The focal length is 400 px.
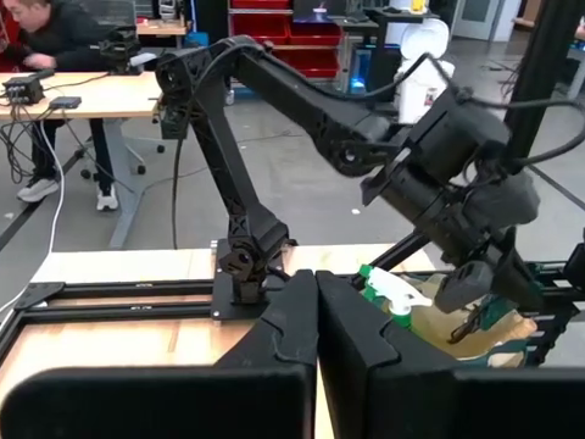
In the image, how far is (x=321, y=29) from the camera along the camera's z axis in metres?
4.124

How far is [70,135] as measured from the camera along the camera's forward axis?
3.126m

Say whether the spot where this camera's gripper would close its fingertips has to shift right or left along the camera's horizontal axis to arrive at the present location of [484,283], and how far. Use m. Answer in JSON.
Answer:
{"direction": "right", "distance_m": 0.168}

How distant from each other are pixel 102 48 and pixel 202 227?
42.16 inches

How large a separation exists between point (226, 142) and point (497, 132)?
0.332 meters

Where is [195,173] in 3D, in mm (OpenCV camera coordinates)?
(-703, -331, 2840)

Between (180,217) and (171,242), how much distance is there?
9.39 inches

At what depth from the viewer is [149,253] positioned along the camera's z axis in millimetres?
772

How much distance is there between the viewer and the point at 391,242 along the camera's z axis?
90.02 inches

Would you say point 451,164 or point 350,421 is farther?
point 451,164

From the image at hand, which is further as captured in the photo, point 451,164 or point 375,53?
point 375,53

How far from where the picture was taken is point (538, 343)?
29.22 inches

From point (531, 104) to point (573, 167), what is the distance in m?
3.444

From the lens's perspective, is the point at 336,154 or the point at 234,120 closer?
the point at 336,154

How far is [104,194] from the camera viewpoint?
2.403 meters

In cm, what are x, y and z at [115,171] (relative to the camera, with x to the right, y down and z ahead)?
(-100.8, -27.3, 220.6)

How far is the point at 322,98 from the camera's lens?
44.9 cm

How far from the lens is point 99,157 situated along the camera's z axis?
2199 mm

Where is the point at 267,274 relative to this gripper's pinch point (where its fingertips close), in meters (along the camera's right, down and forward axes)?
(-0.050, 0.074, 0.562)

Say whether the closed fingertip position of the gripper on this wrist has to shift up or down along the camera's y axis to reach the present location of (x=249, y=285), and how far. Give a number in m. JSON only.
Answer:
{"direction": "down", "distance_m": 0.086}

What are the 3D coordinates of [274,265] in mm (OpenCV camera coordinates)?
(-33, 83, 714)

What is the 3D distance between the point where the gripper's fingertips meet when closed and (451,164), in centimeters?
32.0

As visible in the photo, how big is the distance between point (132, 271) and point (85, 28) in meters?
1.911

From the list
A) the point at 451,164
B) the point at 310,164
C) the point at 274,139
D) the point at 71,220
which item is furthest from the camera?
the point at 274,139

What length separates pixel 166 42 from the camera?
3885mm

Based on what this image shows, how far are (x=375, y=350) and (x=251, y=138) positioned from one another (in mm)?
3515

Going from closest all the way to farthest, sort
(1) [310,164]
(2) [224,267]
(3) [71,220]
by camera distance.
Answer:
1. (2) [224,267]
2. (3) [71,220]
3. (1) [310,164]
